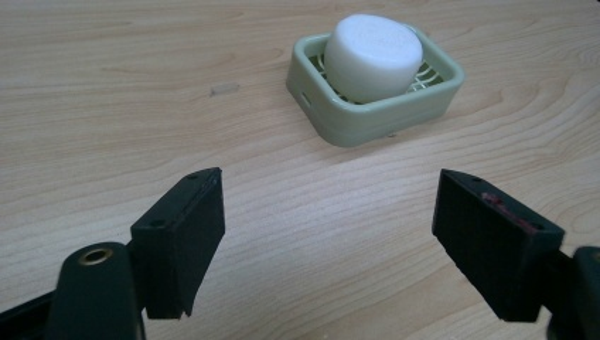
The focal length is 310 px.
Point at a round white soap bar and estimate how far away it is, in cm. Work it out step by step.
Location: (374, 50)
Edges: (325, 50), (417, 69)
Apparent size = sqrt((417 - 325)^2 + (69 - 50)^2) = 94 px
Actual size: about 6.3 cm
Depth = focal length * actual size / apparent size = 310 * 6.3 / 94 = 20.8 cm
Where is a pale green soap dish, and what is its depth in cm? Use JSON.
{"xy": [351, 123], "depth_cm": 20.1}
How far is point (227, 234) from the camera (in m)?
0.170
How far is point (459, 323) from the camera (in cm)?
16.2
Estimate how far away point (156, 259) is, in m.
0.066
